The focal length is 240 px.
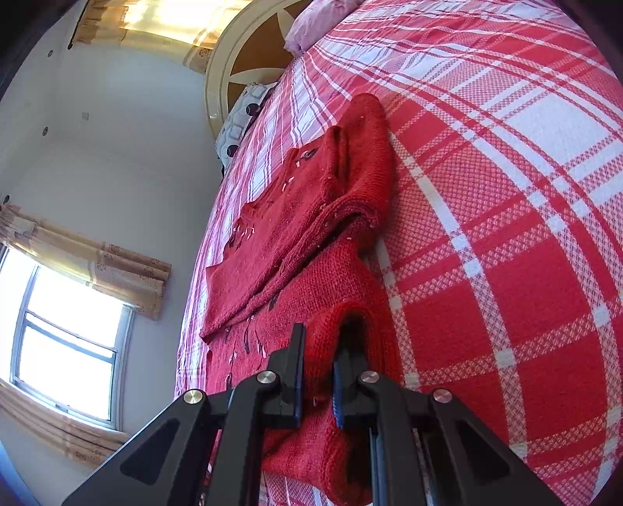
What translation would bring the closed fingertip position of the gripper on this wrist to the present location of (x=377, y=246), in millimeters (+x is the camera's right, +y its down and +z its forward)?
(35, -48, 1)

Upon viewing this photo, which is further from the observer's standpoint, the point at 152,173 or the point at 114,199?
the point at 152,173

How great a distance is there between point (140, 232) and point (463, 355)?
81.15 inches

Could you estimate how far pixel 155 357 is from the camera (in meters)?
1.300

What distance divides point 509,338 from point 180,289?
1869 millimetres

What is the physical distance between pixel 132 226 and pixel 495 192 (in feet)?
6.879

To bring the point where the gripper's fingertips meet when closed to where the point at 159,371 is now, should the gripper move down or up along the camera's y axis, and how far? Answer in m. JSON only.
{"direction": "down", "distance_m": 0.672}

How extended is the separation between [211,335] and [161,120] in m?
2.053

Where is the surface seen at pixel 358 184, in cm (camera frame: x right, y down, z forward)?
(2.5, -4.8, 12.9)

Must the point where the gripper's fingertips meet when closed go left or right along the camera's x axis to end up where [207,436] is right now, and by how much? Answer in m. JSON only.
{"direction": "left", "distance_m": 0.035}

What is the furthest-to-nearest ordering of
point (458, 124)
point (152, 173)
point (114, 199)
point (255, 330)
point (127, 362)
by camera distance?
point (152, 173) → point (114, 199) → point (127, 362) → point (255, 330) → point (458, 124)

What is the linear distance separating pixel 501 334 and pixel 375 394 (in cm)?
5.1

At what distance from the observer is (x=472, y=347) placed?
73 millimetres

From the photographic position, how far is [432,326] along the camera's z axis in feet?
0.298

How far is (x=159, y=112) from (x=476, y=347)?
2.283 metres

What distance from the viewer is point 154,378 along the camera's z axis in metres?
1.234

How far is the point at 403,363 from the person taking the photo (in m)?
0.096

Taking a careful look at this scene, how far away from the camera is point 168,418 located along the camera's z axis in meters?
0.053

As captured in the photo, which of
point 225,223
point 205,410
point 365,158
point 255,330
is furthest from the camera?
point 225,223

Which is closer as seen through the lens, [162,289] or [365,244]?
[365,244]

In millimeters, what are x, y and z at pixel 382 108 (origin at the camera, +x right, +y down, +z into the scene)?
(62, -145, 176)

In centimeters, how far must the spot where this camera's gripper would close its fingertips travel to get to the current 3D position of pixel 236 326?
19.1

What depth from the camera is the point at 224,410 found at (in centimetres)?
6.6

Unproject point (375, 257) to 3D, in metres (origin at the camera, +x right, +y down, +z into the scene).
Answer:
(0.034, -0.006, 0.130)

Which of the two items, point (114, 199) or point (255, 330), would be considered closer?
point (255, 330)

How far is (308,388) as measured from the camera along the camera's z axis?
0.089 m

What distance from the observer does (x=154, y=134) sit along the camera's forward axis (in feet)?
4.971
